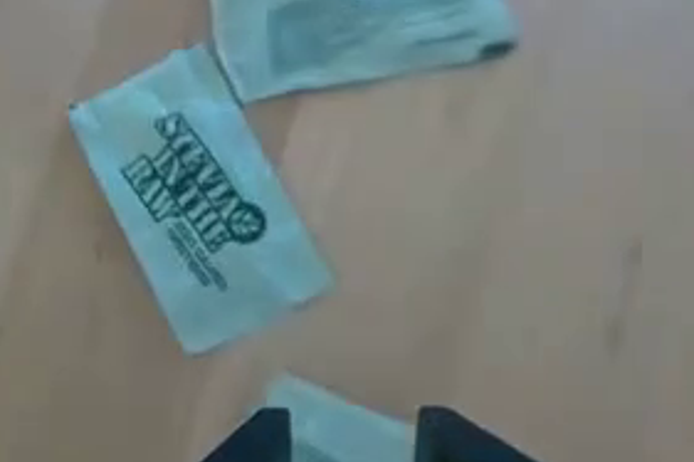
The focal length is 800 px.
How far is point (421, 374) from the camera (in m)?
0.160
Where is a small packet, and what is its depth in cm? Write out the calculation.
Location: (201, 201)
Edge pixels: (131, 78), (264, 324)
Span in pixels = √((264 - 131)² + (324 - 78)²) = 280 px
True span ≈ 6.1 cm
Distance = focal length · true span / span in pixels = 800 · 6.1 / 280 = 17.4 cm
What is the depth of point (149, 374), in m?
0.166
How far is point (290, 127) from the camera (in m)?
0.169
